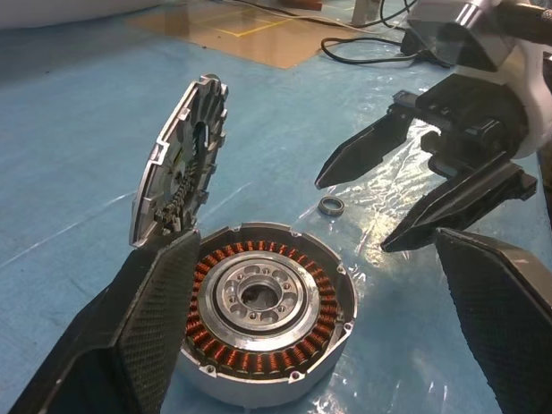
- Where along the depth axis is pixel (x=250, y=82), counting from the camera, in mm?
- 478 millimeters
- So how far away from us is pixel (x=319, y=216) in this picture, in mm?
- 269 millimeters
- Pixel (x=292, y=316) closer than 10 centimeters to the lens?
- nope
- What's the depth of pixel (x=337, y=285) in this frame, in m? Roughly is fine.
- 0.18 meters
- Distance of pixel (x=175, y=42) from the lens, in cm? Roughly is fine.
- 60 centimeters
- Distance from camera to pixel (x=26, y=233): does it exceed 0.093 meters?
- yep
